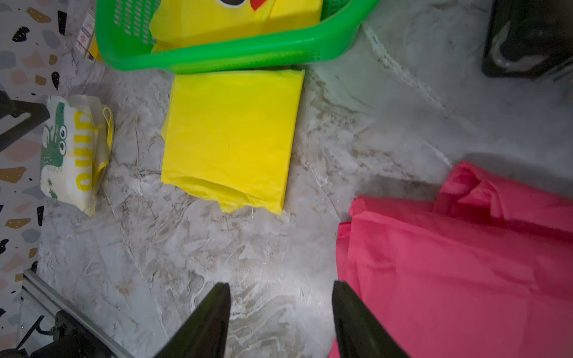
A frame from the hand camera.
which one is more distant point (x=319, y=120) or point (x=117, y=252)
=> Point (x=117, y=252)
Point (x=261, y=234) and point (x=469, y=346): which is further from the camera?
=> Point (x=261, y=234)
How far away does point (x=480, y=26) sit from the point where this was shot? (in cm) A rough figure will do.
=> 20 cm
